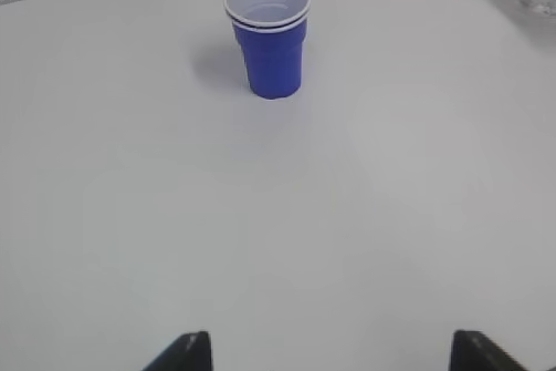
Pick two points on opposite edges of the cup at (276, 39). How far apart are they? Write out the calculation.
Actual size ≈ 5.7 cm
Opposite edges: (237, 39), (304, 39)
Apparent size = 304 − 237 = 67 px
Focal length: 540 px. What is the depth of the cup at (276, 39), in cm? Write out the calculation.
Depth = focal length × actual size ÷ apparent size = 540 × 5.7 ÷ 67 = 45.9 cm
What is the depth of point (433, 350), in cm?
37.0
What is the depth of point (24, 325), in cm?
37.9
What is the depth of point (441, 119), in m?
0.495
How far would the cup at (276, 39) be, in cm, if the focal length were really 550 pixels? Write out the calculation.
Depth = focal length × actual size ÷ apparent size = 550 × 5.7 ÷ 67 = 46.8 cm
